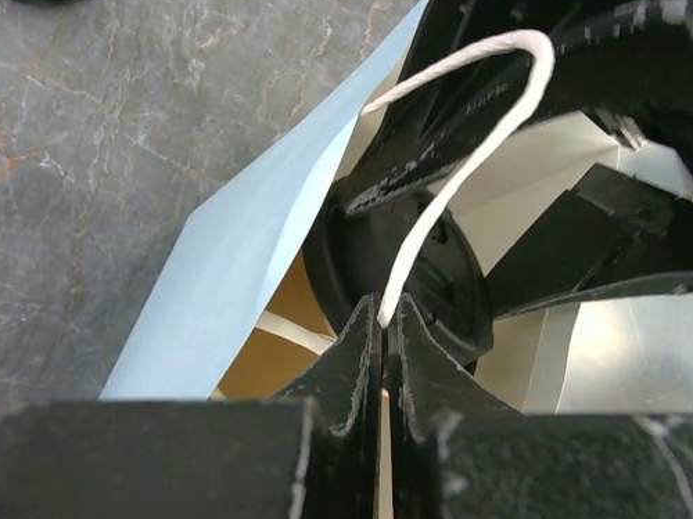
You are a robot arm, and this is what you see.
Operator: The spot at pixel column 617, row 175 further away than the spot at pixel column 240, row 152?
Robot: no
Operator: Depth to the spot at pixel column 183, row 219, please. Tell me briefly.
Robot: The camera is 16.0 inches from the spot at pixel column 183, row 219.
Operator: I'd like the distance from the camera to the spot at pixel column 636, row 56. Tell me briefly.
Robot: About 3.7 inches from the camera.
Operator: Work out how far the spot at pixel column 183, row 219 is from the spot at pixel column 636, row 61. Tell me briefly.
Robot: The distance is about 14.0 inches.
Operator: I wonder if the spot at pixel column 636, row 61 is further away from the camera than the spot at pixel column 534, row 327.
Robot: no
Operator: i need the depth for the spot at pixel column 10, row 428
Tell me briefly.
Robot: Around 1.4 inches.
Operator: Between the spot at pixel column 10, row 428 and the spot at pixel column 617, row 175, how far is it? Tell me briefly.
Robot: Estimated: 8.1 inches.
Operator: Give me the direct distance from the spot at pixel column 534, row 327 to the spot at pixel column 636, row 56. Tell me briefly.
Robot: They're about 6.2 inches apart.
